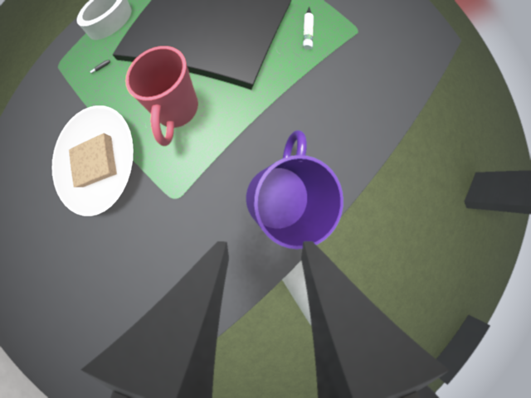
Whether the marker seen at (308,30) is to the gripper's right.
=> yes
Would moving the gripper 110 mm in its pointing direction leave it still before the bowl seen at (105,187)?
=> yes
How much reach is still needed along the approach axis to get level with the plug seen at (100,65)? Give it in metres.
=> 0.22 m
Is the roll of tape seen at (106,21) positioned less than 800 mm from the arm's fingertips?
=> yes
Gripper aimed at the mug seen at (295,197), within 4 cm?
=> no
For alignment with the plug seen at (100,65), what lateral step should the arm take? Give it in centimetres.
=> left 27 cm
